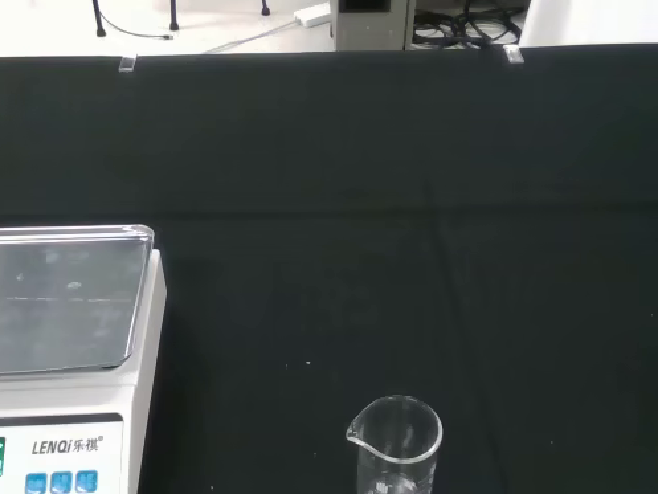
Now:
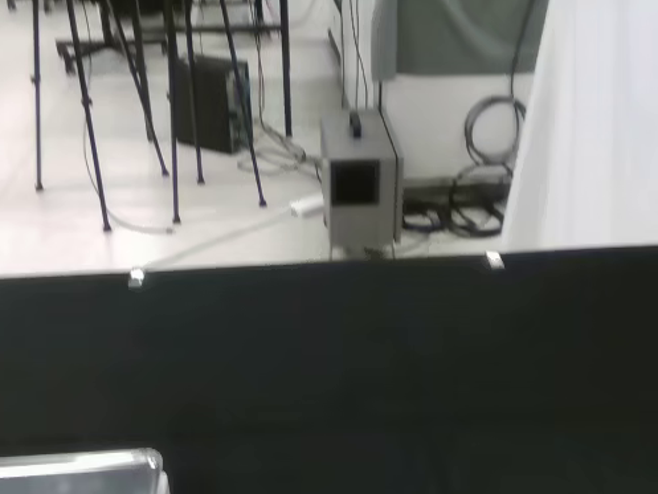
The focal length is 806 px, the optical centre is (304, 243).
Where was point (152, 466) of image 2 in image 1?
[143, 239]
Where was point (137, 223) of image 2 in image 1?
[133, 28]
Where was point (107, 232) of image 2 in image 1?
[102, 37]
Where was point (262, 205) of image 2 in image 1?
[266, 14]
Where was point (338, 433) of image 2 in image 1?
[338, 221]
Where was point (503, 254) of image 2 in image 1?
[522, 48]
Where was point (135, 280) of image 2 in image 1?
[126, 64]
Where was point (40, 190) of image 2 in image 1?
out of view
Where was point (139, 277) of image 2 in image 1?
[131, 61]
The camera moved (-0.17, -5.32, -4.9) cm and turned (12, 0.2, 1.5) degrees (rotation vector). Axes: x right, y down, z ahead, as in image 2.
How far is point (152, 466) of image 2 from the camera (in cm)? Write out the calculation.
In image 1: (143, 239)
Lens distortion: small
Without the rotation = (143, 239) rotated by (-12, -0.2, -1.5) degrees = (139, 415)
Parallax in y = 415 − 466 = -51 px
Pixels from centre = 415 − 243 = 172 px
Depth = (focal length × move down − pixels from centre × move ahead) / parallax = (806 × (-5.32) − 172 × (-4.9)) / (-51) = (-4287.92 − (-842.8)) / (-51) = -3445.12 / (-51) = 67.6 cm
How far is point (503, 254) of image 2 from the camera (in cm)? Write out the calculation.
In image 1: (522, 48)
Lens distortion: small
Without the rotation = (522, 48) rotated by (-12, -0.2, -1.5) degrees = (510, 215)
Parallax in y = 215 − 254 = -39 px
Pixels from centre = 215 − 243 = -28 px
Depth = (focal length × move down − pixels from centre × move ahead) / parallax = (806 × (-5.32) − (-28) × (-4.9)) / (-39) = (-4287.92 − 137.2) / (-39) = -4425.12 / (-39) = 113.5 cm
